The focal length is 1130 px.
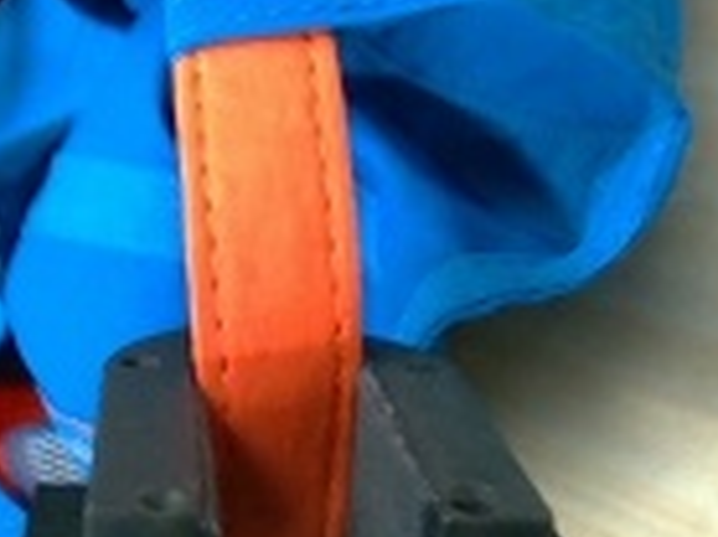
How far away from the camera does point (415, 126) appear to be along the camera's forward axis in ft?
0.439

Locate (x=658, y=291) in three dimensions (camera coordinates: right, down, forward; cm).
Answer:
(3.7, 0.3, 15.2)

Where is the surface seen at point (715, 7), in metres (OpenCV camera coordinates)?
(0.043, -0.032, 0.151)

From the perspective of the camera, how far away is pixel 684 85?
0.502 ft

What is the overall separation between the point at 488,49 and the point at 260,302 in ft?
0.101

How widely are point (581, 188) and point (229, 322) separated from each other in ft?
0.179

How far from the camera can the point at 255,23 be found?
0.313 feet

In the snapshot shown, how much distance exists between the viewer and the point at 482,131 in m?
0.134

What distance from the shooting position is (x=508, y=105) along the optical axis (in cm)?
12.8

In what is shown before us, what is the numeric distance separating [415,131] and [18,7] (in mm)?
171

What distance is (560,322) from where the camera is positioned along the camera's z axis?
0.532 feet

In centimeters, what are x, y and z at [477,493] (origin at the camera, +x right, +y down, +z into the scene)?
(0.8, 1.6, 7.9)

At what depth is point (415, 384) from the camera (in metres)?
0.094

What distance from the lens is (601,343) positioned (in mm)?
157

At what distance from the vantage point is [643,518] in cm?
15.0
